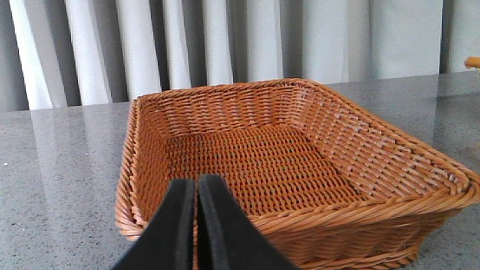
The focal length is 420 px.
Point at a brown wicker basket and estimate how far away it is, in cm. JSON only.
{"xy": [341, 227], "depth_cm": 25.1}
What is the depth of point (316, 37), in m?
0.756
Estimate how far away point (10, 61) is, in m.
0.771
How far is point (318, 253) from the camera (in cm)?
28.1
